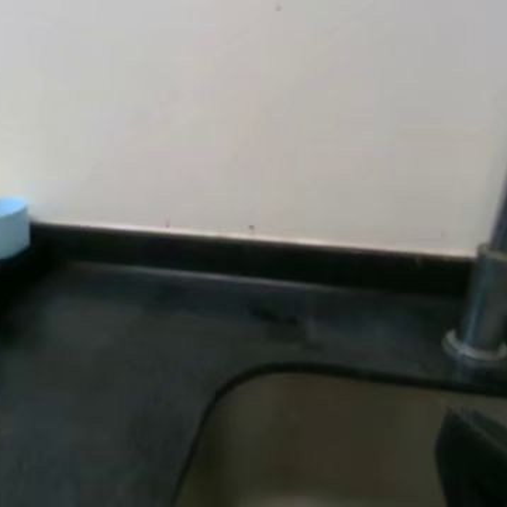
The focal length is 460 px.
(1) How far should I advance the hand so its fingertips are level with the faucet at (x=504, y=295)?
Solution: Moving straight along its axis, the tool tip reaches the level of the faucet at (x=504, y=295) after 24.2 cm.
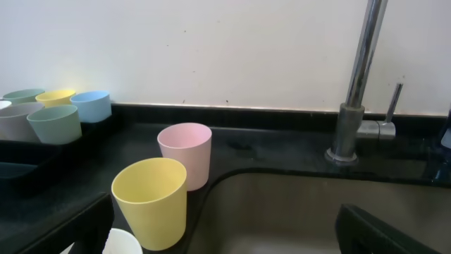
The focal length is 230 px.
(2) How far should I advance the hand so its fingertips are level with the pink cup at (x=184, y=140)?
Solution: Moving straight along its axis, the tool tip reaches the level of the pink cup at (x=184, y=140) after 22.9 cm.
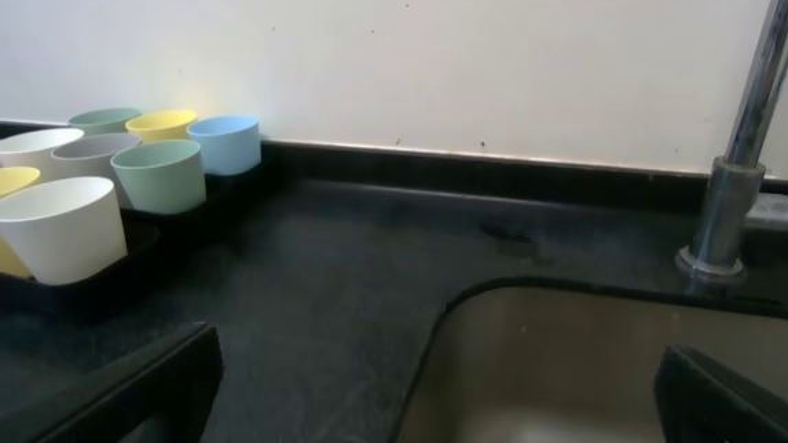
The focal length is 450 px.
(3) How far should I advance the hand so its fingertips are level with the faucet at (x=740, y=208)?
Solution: Moving straight along its axis, the tool tip reaches the level of the faucet at (x=740, y=208) after 23.9 cm.
